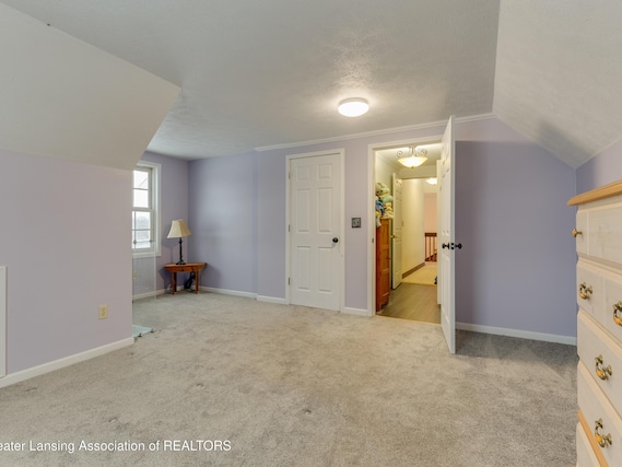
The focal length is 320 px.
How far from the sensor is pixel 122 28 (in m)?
1.83

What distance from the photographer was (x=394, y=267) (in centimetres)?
577

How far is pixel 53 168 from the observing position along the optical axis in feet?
7.93

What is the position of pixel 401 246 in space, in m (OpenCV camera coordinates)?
(1.80, 0.26, 6.48)

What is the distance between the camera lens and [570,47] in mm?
1623

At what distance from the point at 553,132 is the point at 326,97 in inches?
73.1

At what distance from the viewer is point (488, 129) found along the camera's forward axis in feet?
11.0

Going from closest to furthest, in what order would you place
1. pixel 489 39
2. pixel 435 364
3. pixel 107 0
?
pixel 107 0 → pixel 489 39 → pixel 435 364

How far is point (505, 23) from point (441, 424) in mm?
2231

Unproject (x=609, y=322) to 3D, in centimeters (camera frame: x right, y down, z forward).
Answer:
(80, 24, 89)

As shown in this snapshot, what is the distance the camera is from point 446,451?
1591mm

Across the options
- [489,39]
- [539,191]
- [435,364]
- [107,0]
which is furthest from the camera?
[539,191]

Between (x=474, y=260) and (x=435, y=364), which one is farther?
(x=474, y=260)

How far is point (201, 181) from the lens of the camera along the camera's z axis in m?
5.47

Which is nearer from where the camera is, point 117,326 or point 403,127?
point 117,326

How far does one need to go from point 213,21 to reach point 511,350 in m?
3.40

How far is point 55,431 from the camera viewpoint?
1.67m

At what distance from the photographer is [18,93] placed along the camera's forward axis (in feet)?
6.37

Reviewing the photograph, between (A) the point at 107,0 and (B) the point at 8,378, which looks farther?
(B) the point at 8,378

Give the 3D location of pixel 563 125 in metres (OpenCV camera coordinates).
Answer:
(1.82, -0.78, 2.41)

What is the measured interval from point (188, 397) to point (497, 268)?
3.05m

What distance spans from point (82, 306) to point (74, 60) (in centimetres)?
187

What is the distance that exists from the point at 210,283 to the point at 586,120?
5029 millimetres
